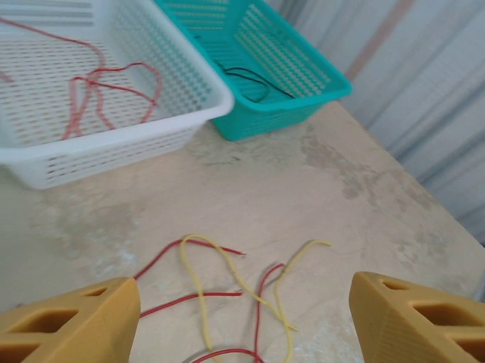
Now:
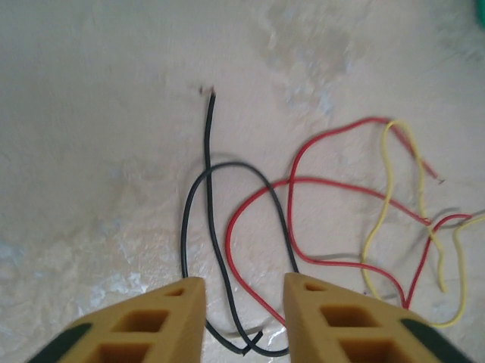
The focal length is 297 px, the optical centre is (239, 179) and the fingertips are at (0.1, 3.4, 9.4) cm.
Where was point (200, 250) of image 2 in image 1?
out of view
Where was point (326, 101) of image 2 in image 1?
[128, 254]
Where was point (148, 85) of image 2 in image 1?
out of view
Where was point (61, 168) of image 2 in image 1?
out of view
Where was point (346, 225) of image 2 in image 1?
[184, 332]
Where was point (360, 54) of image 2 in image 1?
[142, 208]
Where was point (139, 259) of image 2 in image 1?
out of view
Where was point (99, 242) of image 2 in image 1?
out of view
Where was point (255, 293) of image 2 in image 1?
out of view
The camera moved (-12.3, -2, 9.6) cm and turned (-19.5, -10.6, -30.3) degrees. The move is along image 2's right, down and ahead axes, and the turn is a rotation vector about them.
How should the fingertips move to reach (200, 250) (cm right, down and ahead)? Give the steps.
Match in image 1: out of view, so can't triangulate
Depth ≈ 18.2 cm
Right of the camera = (x − centre x) × depth / focal length = (200 − 239) × 18.2 / 297 = -2.4 cm
Down from the camera = (y − centre y) × depth / focal length = (250 − 179) × 18.2 / 297 = 4.4 cm
From the fingertips = (right, down, depth) − fingertips = (-2.4, 4.4, 18.2) − (0.1, 3.4, 9.4) = (-2.5, 1.0, 8.8) cm
Between the fingers? no
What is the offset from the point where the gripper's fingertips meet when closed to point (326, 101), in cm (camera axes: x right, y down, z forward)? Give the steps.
Match in image 1: (128, 254)
Lens distortion: small
Corrected for the turn = (128, 254) rotated by (19.5, 10.6, 30.3) degrees = (190, 106)
Disparity in x = 190 − 326 = -136 px
Pixels from centre = 190 − 239 = -49 px
Depth = (focal length × move right − pixels from centre × move ahead) / disparity = (297 × (-12.3) − (-49) × 9.6) / (-136) = (-3653.1 − (-470.4)) / (-136) = -3182.7 / (-136) = 23.4 cm
Right of the camera ≈ 7.0 cm
Down from the camera ≈ -6.2 cm
From the fingertips = (right, down, depth) − fingertips = (7.0, -6.2, 23.4) − (0.1, 3.4, 9.4) = (6.9, -9.6, 14.0) cm
Between the fingers? no
